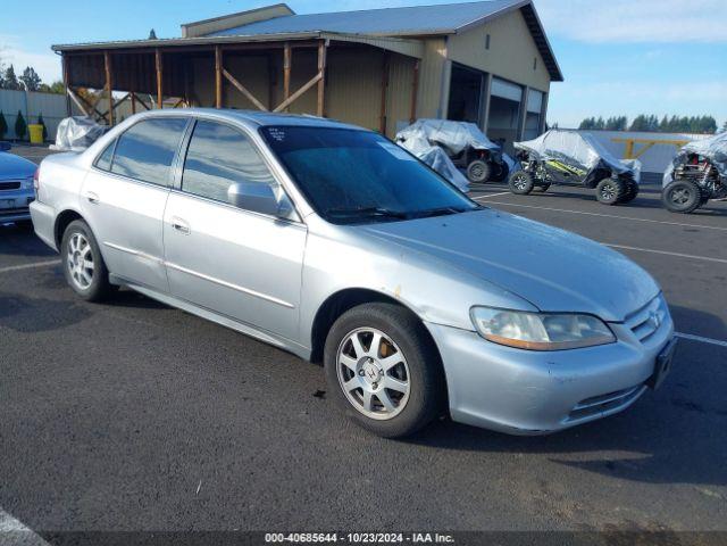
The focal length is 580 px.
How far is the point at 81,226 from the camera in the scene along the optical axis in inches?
180

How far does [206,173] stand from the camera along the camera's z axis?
12.2 ft

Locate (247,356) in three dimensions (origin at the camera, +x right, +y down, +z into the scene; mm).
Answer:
(-778, 558, 3850)

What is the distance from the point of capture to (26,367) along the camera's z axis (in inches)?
139

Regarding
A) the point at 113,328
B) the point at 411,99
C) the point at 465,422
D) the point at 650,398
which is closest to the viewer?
the point at 465,422

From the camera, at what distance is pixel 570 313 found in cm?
261

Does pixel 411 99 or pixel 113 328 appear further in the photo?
pixel 411 99

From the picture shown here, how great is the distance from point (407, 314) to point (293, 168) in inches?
46.8

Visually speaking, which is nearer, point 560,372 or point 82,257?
point 560,372

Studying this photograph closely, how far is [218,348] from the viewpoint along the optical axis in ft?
13.0

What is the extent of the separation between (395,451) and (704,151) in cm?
1344

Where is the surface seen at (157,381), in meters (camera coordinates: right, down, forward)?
(-1.23, 0.65, 3.45)

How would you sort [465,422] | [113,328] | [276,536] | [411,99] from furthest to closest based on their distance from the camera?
[411,99] > [113,328] > [465,422] > [276,536]

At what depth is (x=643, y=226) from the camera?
10898mm

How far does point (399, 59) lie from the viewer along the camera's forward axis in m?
23.2

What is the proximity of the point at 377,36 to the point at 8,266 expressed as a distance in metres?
16.0

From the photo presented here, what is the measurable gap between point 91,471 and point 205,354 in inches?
53.3

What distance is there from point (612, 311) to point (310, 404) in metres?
1.68

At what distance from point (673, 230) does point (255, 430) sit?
32.8 feet

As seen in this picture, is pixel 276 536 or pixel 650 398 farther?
pixel 650 398

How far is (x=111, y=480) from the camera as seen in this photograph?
98.2 inches

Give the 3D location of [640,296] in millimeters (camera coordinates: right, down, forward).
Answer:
(1444, 122, 3008)

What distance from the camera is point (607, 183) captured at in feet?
47.8
